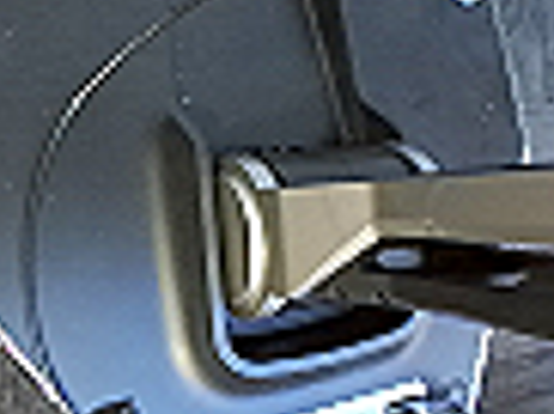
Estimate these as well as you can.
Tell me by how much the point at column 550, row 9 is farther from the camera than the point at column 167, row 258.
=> 73.8 centimetres
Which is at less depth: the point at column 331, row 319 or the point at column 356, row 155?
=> The point at column 356, row 155
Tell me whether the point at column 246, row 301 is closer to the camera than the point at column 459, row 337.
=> Yes
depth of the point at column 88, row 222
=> 40.9 centimetres
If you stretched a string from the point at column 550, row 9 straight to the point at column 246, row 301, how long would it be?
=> 105.1 centimetres
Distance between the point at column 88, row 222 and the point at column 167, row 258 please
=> 6.9 centimetres
